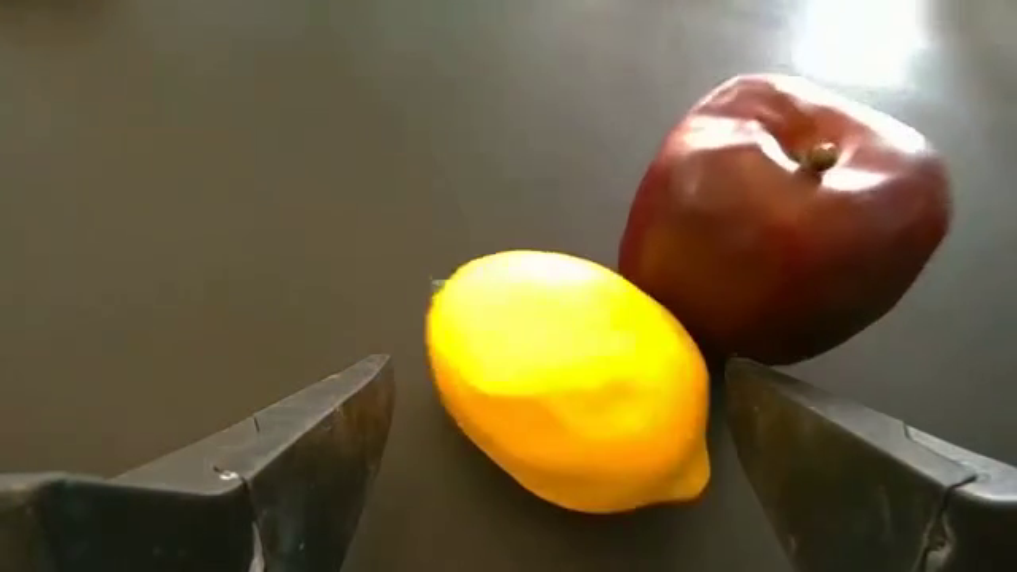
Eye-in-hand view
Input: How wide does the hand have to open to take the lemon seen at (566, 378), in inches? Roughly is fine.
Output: roughly 2 in
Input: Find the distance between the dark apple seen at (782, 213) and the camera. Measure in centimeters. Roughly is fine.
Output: roughly 10 cm
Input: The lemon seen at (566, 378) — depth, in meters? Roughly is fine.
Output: roughly 0.10 m
